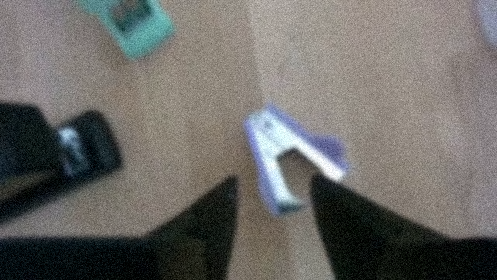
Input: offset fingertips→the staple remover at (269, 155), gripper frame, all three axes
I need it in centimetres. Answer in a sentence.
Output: To land the fingertips on the staple remover at (269, 155), translate the gripper 0.0 centimetres to the left, 0.5 centimetres up and 2.0 centimetres forward.
